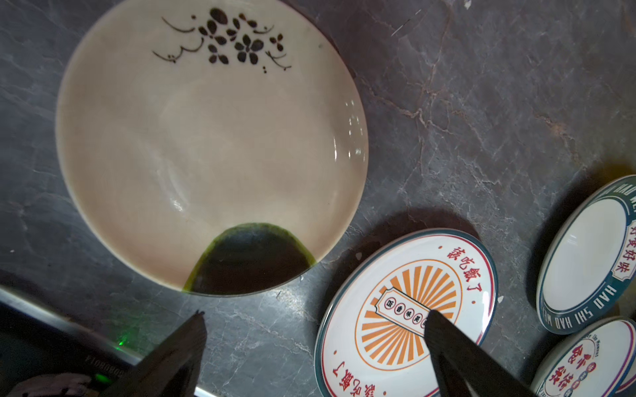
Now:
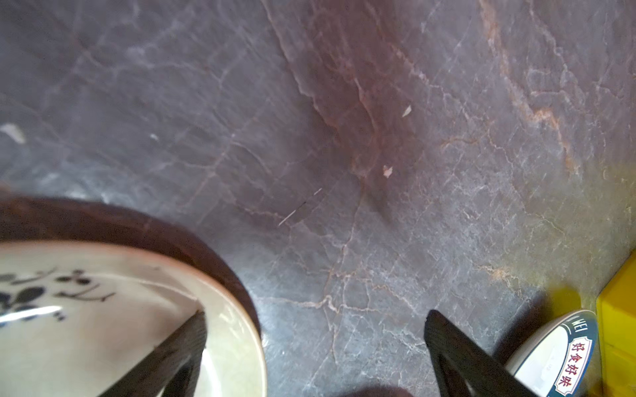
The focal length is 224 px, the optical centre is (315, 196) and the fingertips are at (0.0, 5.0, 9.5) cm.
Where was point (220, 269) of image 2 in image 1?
[354, 64]
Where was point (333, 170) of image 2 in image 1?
out of view
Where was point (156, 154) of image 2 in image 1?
out of view
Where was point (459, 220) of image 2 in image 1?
[522, 63]
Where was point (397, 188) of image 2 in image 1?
[474, 21]
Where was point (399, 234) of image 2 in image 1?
[474, 65]
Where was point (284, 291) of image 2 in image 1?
[391, 95]
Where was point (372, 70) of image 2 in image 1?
out of view
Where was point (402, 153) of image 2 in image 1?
out of view
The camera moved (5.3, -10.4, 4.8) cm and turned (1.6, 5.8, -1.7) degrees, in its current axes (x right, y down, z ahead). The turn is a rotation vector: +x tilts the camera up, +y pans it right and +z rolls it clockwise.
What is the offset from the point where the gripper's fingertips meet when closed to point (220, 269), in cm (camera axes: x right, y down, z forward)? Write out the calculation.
In image 1: (354, 64)
Lens distortion: small, but non-square pixels can throw off triangulation
Depth by eye ≈ 9.7 cm
Right of the camera ≈ -4.1 cm
Down from the camera ≈ 3.0 cm
Offset = (right, down, depth) - fingertips = (-4.1, 3.0, 9.7) - (0.0, 5.0, 9.5) = (-4.1, -2.0, 0.2) cm
Between the fingers? maybe
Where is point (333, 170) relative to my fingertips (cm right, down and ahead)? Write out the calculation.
In image 1: out of view, so can't triangulate
Depth by eye ≈ 10.6 cm
Right of the camera = (x - centre x) × depth / focal length = (333 - 315) × 10.6 / 224 = 0.9 cm
Down from the camera = (y - centre y) × depth / focal length = (170 - 196) × 10.6 / 224 = -1.2 cm
Offset = (right, down, depth) - fingertips = (0.9, -1.2, 10.6) - (0.0, 5.0, 9.5) = (0.9, -6.2, 1.1) cm
Between the fingers? no
